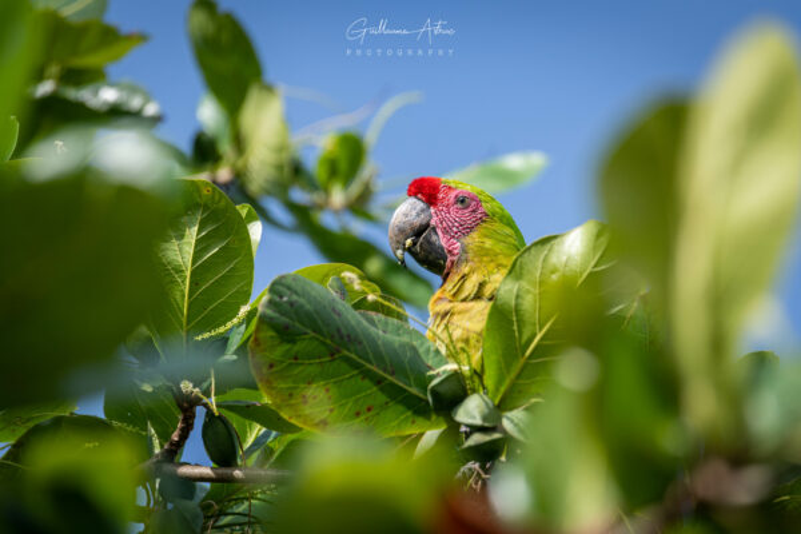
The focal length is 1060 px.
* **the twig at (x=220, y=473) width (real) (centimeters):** 1.6
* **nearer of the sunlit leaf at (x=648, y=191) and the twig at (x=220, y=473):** sunlit leaf
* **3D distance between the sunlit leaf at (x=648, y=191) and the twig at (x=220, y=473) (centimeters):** 60.0
